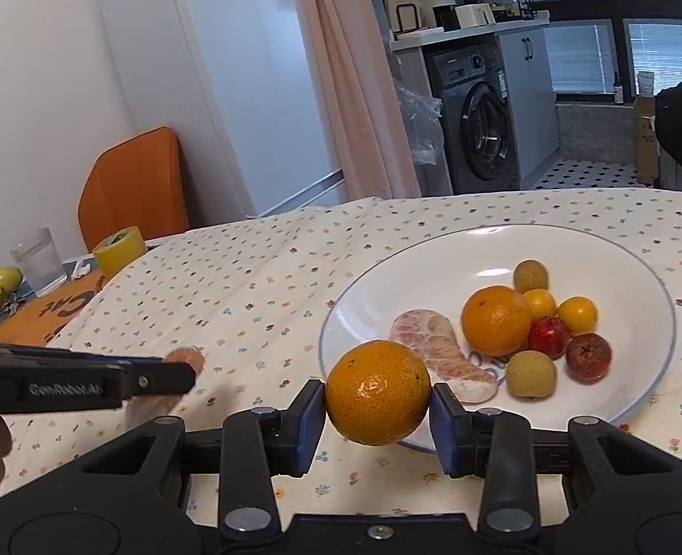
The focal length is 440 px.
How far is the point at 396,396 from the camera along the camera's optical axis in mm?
125

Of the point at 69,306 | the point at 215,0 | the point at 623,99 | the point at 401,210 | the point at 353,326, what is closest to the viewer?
the point at 353,326

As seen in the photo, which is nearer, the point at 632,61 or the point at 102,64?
the point at 102,64

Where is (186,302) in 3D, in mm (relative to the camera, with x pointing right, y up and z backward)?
(-161, -26, -445)

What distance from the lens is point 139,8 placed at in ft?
3.183

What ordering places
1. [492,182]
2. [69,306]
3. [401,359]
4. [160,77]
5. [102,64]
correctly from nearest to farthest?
[401,359] < [69,306] < [160,77] < [102,64] < [492,182]

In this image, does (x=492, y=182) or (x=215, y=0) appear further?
(x=492, y=182)

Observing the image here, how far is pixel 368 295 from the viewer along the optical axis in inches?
11.89

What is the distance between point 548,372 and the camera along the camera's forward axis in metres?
0.206

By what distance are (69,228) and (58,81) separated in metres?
0.473

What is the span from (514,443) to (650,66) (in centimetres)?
276.5

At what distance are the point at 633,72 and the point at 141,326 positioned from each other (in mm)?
2702

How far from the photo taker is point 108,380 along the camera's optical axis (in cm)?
16.3

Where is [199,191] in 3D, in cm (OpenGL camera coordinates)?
(-39.6, 23.9, -118.7)

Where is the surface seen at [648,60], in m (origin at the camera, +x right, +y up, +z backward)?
(1.707, 1.257, -1.862)

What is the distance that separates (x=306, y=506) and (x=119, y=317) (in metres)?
0.358

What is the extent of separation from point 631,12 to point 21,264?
2821 mm

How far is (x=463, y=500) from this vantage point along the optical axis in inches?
7.13

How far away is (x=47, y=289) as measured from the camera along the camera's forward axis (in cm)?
66.5

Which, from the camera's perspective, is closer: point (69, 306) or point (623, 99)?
point (69, 306)

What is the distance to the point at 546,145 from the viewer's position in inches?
90.05

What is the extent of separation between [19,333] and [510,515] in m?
0.711

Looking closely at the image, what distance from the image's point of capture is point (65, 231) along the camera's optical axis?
1223mm
